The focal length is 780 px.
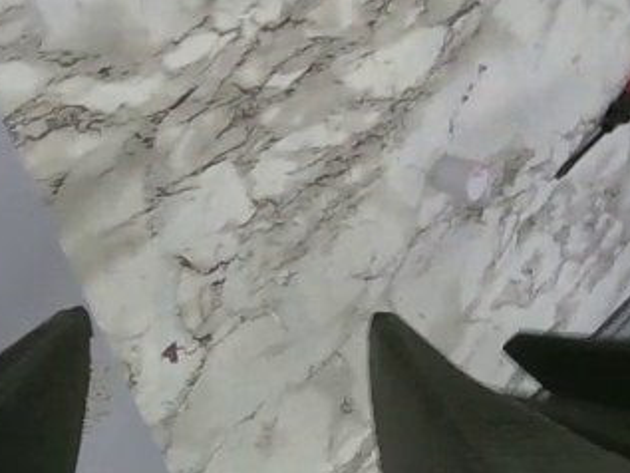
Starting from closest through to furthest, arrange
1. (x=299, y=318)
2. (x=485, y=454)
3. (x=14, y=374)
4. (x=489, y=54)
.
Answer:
1. (x=485, y=454)
2. (x=14, y=374)
3. (x=299, y=318)
4. (x=489, y=54)

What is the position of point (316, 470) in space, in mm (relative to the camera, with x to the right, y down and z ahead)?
(0, 117, 392)

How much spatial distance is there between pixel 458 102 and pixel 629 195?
0.328 meters

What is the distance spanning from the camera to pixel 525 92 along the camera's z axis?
45.9 centimetres

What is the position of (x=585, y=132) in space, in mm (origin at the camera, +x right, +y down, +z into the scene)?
(186, -72, 550)

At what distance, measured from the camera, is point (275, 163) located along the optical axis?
30.3cm

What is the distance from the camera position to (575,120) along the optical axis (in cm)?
53.1

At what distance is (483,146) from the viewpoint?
0.437m

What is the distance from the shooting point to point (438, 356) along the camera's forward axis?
120 millimetres

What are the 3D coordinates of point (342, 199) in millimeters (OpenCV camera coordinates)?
(12, -16, 345)

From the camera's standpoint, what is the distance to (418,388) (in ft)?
0.342

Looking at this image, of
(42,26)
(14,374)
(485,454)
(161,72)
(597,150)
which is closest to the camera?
(485,454)

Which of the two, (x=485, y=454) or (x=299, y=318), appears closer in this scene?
(x=485, y=454)

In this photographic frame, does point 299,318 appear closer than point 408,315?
Yes

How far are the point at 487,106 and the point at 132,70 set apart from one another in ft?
0.791

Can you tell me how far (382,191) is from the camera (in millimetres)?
369

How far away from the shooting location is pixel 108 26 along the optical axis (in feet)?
0.745

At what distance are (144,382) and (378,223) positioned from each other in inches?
5.67

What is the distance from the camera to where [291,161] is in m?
0.311

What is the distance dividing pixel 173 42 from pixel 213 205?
0.062 m

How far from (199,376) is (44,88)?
5.25 inches

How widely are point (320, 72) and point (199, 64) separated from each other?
6.5 centimetres

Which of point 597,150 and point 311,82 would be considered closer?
point 311,82
